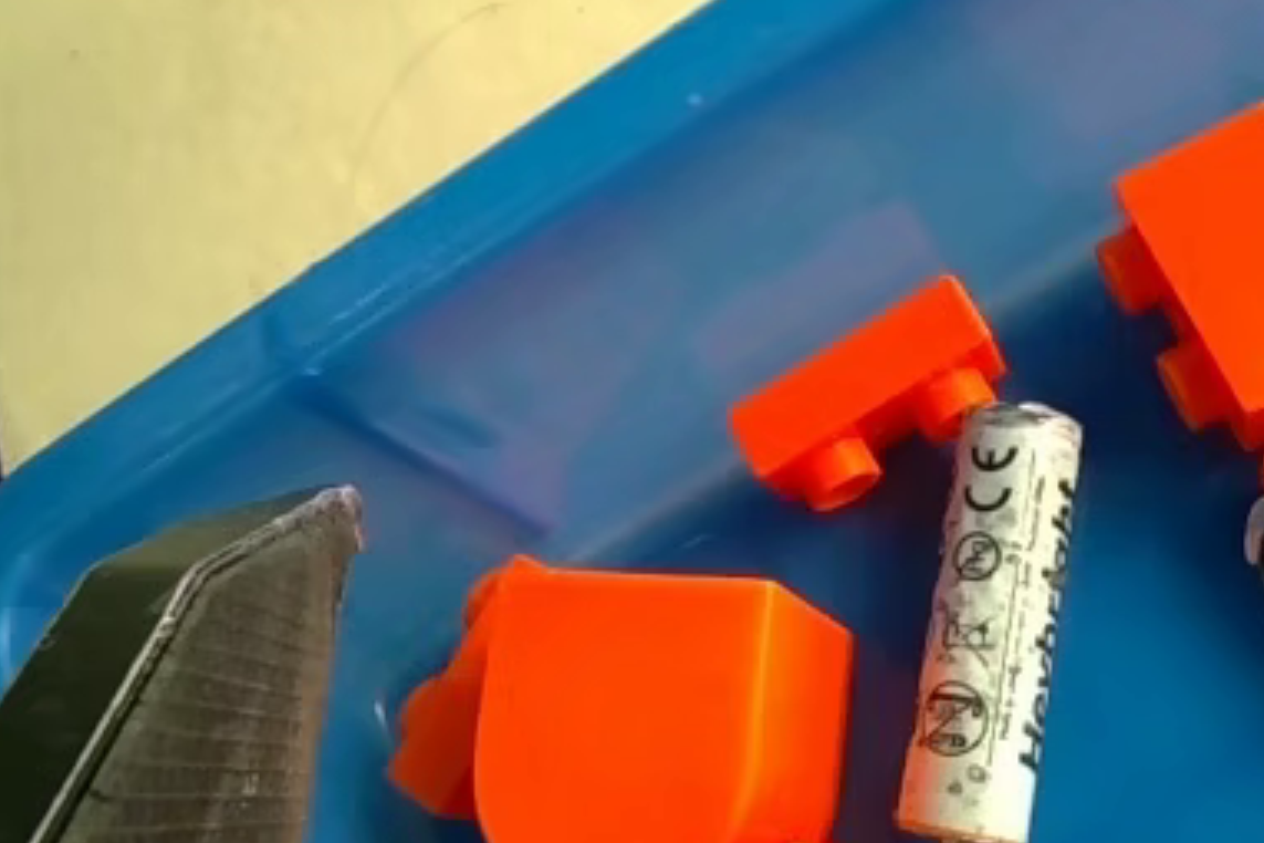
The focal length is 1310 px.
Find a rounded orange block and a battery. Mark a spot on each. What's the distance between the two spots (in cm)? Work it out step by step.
Rounded orange block: pixel (665, 711), depth ≈ 13.0 cm
Battery: pixel (973, 755), depth ≈ 13.4 cm
Gap across the image ≈ 3.2 cm
Depth gap = 13.4 − 13.0 = 0.4 cm
Straight-line distance = √(gap across the image² + depth gap²) = √(3.2² + 0.4²) = 3.2 cm
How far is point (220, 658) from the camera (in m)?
0.074
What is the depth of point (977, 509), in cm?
14.2
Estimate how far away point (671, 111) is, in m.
0.119
